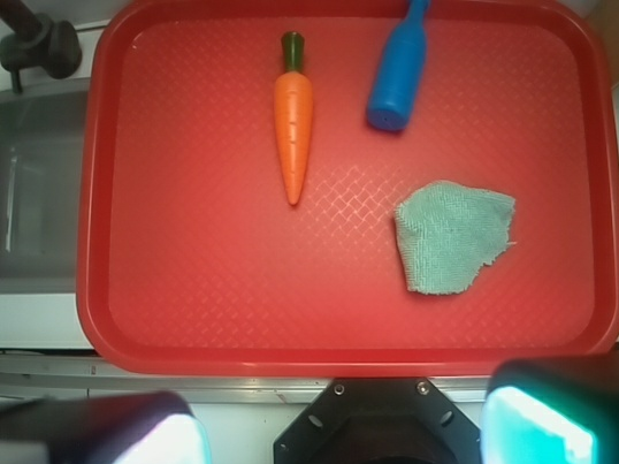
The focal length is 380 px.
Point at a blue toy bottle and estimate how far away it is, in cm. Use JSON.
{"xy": [397, 73], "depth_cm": 27.6}
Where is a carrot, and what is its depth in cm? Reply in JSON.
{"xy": [292, 120], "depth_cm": 28.4}
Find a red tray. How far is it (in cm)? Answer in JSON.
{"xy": [230, 312], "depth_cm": 29.4}
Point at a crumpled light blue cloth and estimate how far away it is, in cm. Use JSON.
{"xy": [450, 235], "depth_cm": 29.3}
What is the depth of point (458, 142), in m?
0.305
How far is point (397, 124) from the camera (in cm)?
29.0
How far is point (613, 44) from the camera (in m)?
0.294
